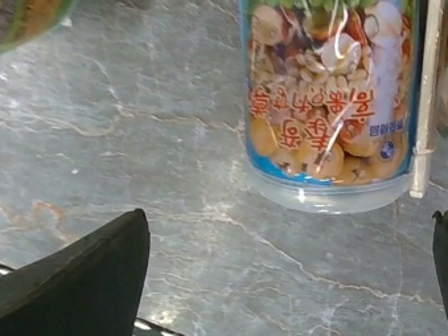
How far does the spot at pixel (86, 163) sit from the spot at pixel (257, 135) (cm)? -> 9.9
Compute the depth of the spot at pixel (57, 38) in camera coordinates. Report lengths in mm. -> 224
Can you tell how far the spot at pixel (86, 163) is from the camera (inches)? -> 9.6
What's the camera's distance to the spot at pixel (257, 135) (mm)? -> 179
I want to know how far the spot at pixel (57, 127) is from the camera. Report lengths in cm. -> 23.8
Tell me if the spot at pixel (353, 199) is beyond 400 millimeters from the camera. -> No.
